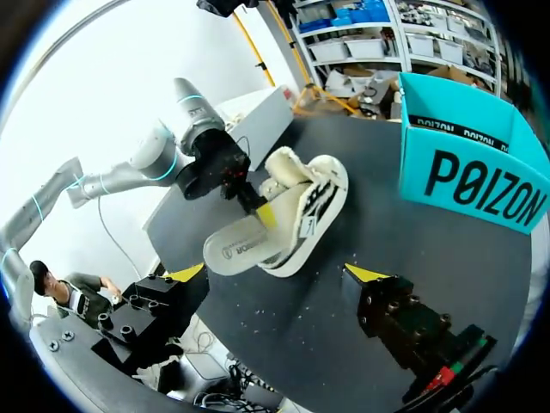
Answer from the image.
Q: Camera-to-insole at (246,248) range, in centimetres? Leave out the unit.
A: 24.5
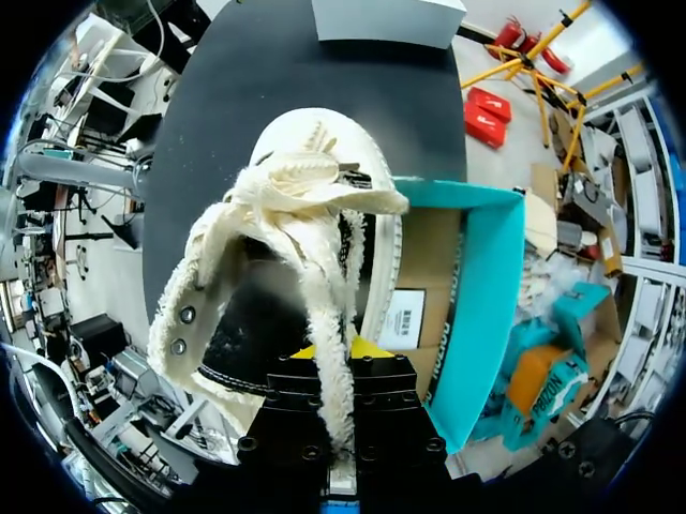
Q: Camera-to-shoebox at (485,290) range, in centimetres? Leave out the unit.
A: 26.8
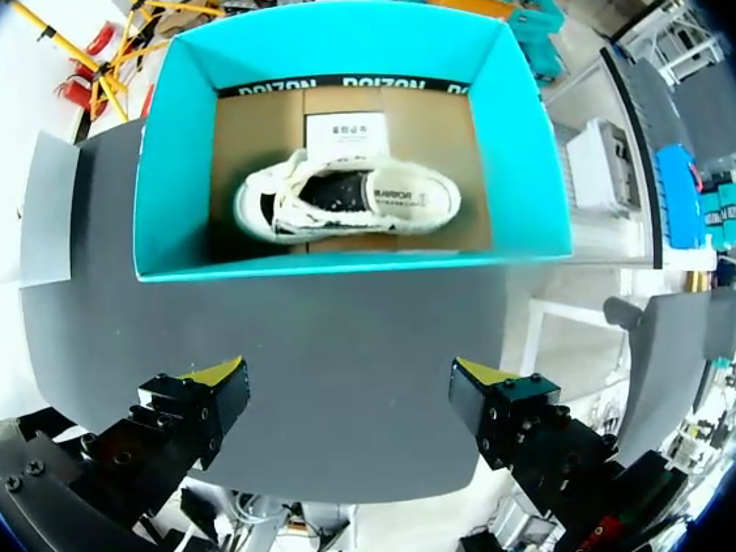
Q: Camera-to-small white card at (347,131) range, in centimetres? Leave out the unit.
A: 33.7
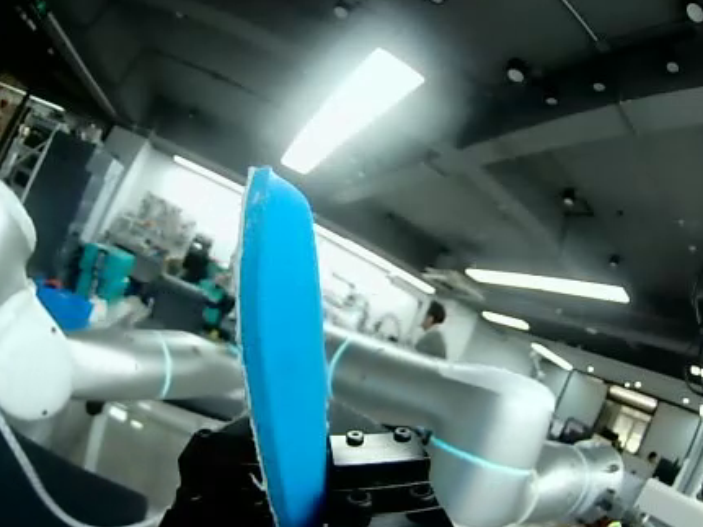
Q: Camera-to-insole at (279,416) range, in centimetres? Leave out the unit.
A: 5.7
